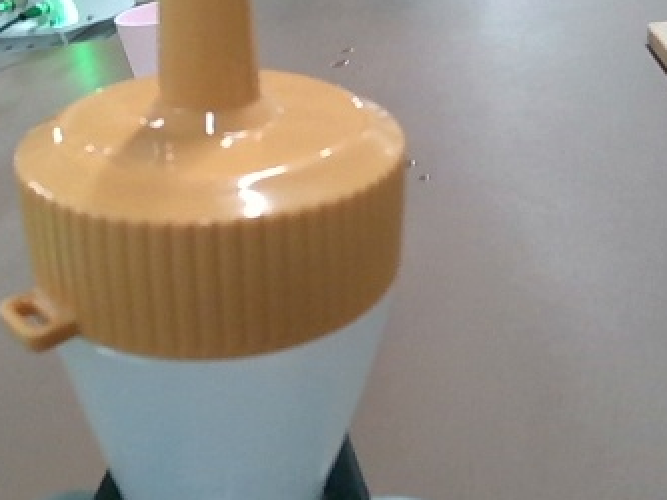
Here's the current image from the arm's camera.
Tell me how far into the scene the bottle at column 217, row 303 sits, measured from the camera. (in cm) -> 8.7 cm
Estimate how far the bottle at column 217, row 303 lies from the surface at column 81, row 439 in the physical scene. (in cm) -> 28.5 cm
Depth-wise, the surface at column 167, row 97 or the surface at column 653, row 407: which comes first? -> the surface at column 167, row 97
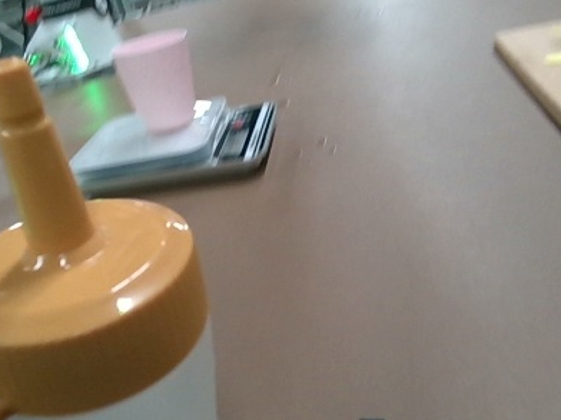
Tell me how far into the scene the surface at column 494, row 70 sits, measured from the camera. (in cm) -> 62.3 cm
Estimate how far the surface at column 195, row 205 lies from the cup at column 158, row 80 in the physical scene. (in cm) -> 13.1 cm
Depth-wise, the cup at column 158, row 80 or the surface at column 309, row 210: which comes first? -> the surface at column 309, row 210
